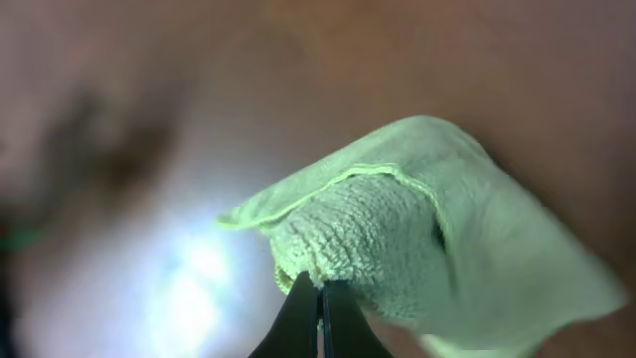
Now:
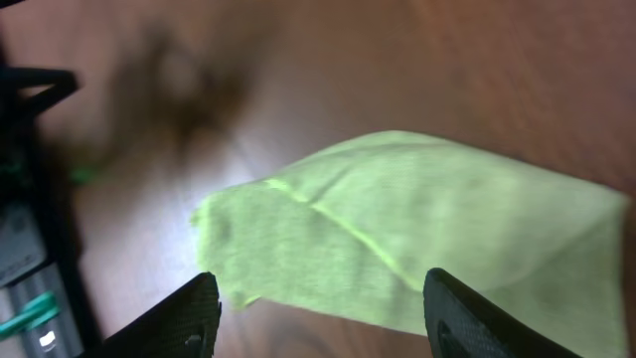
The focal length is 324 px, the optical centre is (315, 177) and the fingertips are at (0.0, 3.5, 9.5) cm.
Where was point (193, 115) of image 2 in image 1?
[120, 168]
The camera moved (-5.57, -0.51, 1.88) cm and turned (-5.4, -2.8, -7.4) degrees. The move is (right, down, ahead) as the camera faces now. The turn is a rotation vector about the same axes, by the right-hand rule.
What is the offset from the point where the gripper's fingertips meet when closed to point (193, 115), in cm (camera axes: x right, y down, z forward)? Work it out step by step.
In image 1: (120, 168)
Lens distortion: small
With the camera's turn undone = (120, 168) rotated by (5.4, 2.8, 7.4) degrees = (144, 114)
Disparity in x = 144 − 193 = -49 px
Pixels from centre = 144 − 315 = -171 px
Depth = (focal length × move right − pixels from centre × move ahead) ÷ disparity = (324 × (-5.57) − (-171) × 1.88) ÷ (-49) = (-1804.68 − (-321.48)) ÷ (-49) = -1483.2 ÷ (-49) = 30.3 cm
Right of the camera = (x − centre x) × depth ÷ focal length = (193 − 315) × 30.3 ÷ 324 = -11.4 cm
Down from the camera = (y − centre y) × depth ÷ focal length = (115 − 177) × 30.3 ÷ 324 = -5.8 cm
Offset = (right, down, depth) − fingertips = (-11.4, -5.8, 30.3) − (0.0, 3.5, 9.5) = (-11.4, -9.3, 20.8) cm
Between the fingers? no
